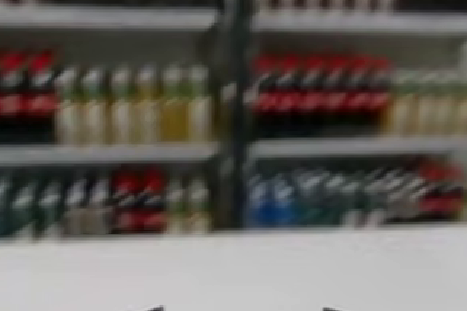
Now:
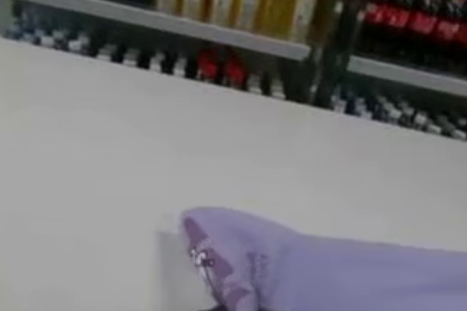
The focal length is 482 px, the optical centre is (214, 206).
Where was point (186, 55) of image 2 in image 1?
[107, 174]
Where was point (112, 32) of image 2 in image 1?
[31, 172]
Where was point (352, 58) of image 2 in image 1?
[255, 146]
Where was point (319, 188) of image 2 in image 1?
out of view
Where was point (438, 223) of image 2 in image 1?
out of view
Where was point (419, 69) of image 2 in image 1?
[318, 139]
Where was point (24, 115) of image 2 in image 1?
out of view
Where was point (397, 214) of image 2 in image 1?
out of view
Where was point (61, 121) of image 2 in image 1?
out of view
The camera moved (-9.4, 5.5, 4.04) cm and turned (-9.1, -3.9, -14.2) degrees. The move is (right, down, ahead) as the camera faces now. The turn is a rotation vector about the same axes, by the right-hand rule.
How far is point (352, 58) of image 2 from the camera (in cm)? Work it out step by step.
Match in image 1: (255, 146)
Lens distortion: small
Without the rotation = (255, 146) rotated by (9.1, 3.9, 14.2) degrees = (314, 83)
Shift in x = 314 - 352 = -38 px
Pixels from centre = 314 - 214 = 100 px
Depth = (focal length * move right - pixels from centre * move ahead) / shift = (482 * (-9.4) - 100 * 4.04) / (-38) = (-4530.8 - 404) / (-38) = -4934.8 / (-38) = 129.9 cm
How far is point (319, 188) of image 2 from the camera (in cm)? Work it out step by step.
Match in image 1: out of view, so can't triangulate
Estimated depth ≈ 40.8 cm
